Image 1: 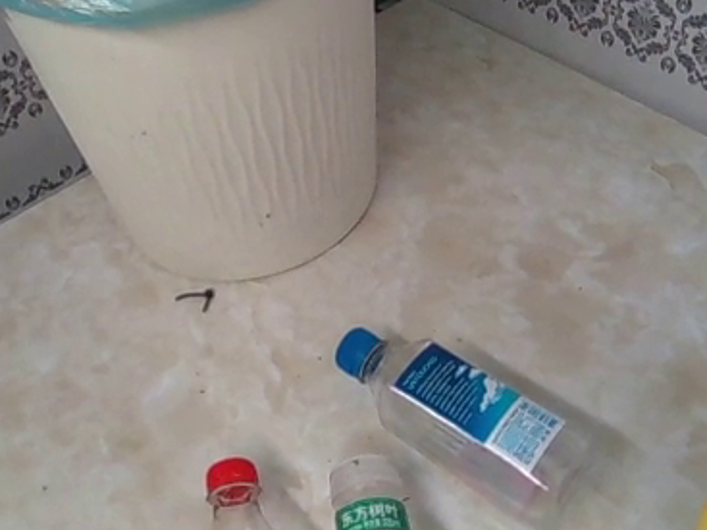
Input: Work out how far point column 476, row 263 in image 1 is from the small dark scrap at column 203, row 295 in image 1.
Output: 0.21 metres
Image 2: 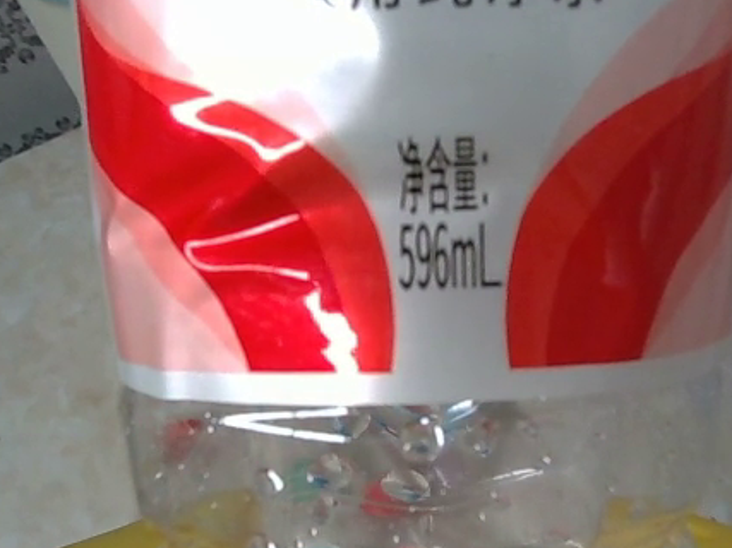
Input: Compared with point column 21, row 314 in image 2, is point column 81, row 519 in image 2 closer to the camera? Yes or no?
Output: yes
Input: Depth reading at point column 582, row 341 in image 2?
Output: 0.05 metres
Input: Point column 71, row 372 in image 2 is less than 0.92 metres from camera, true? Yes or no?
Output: yes
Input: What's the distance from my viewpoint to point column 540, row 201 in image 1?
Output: 0.61 metres
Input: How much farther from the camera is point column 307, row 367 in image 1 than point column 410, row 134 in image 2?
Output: 0.48 metres
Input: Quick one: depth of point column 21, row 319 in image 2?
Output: 0.51 metres
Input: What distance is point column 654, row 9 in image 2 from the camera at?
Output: 0.05 metres
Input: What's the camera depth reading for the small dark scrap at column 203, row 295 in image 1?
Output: 0.58 metres
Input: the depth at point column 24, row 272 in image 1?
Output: 0.61 metres
